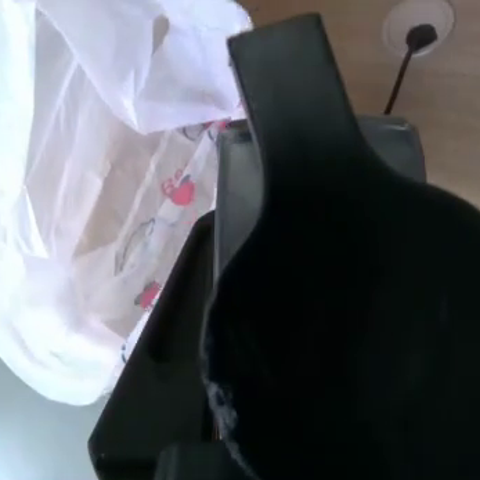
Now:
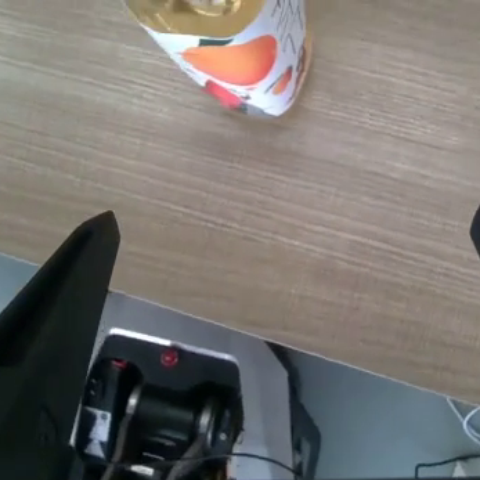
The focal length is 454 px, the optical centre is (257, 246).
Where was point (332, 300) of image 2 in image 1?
out of view
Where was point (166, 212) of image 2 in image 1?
out of view
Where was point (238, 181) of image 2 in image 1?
out of view
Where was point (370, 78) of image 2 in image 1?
out of view
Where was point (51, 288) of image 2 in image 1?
on the gripper
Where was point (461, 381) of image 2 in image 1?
out of view
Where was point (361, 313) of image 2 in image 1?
out of view
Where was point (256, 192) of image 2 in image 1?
out of view
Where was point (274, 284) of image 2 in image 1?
out of view
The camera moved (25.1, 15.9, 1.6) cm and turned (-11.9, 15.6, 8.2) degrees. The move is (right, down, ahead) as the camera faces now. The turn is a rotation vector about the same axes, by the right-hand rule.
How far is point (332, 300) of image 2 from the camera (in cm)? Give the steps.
In image 1: out of view, so can't triangulate
Depth by eye ≈ 28.1 cm
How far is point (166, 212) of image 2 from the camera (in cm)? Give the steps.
In image 1: out of view, so can't triangulate
Depth by eye ≈ 29.7 cm
